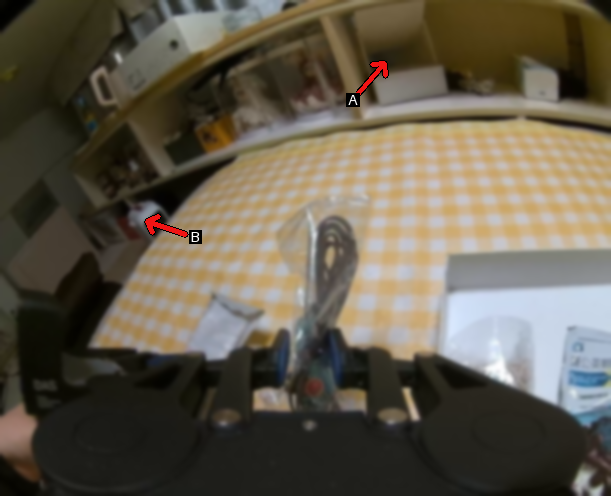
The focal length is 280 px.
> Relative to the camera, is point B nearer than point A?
No
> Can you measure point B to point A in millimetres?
823 mm
